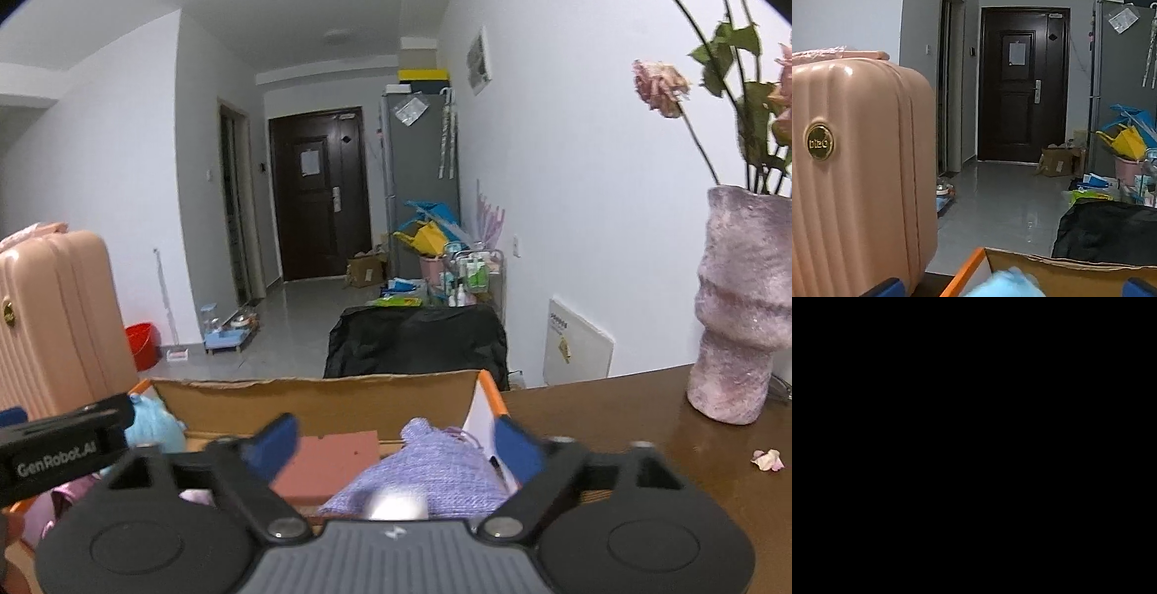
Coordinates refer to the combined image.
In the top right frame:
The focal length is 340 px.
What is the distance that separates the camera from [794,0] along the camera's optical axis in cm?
262.0

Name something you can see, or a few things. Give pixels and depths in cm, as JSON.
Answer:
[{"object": "ribbed pink case", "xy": [802, 192], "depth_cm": 24.7}, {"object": "open cardboard box", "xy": [1108, 280], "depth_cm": 27.1}]

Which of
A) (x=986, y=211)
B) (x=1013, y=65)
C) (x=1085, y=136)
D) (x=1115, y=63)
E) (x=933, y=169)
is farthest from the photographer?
(x=1013, y=65)

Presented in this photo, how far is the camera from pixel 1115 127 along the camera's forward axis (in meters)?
2.425

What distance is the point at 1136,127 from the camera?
222.7 cm

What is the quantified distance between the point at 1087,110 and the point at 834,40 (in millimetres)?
3193

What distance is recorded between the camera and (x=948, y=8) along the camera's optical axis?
357.0 cm

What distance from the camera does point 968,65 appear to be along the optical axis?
4121 mm

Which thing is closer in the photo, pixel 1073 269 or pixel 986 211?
pixel 1073 269

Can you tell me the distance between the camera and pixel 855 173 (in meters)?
0.234

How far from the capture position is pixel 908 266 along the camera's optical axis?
289mm

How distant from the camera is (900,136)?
0.889 feet

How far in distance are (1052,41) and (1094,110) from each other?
2.012 m

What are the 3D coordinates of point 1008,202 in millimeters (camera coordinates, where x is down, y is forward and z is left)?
(481, 3066, -307)

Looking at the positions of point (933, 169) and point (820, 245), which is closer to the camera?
point (820, 245)

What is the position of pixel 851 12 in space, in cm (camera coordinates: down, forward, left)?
(-111.7, 250.7, 101.2)

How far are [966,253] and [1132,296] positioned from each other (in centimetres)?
207.2

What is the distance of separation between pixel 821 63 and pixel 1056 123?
4404 mm
